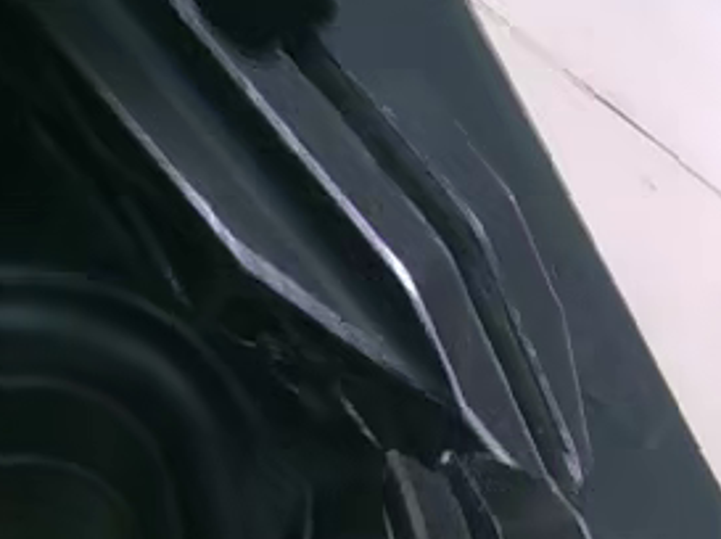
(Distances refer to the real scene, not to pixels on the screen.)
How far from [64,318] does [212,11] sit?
1.38 inches

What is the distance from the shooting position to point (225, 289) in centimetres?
9.0

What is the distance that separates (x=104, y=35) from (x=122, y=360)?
0.111 ft

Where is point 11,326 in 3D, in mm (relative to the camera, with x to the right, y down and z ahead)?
(-36, 6, 107)

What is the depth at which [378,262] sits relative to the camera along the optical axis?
0.09 m

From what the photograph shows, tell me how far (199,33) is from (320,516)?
0.143ft

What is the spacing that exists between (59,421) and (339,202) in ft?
0.15

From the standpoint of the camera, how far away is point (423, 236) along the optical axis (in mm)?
93

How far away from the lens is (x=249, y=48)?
0.10 meters

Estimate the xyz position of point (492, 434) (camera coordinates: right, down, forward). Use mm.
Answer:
(12, 15, 92)

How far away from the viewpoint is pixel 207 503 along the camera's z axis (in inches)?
4.14

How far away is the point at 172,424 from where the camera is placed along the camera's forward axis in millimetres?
108

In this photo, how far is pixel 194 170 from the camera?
0.09m

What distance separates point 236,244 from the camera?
0.09 meters

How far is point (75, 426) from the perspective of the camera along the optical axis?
0.372ft

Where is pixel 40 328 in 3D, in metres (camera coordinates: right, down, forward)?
(-0.033, 0.006, 0.108)
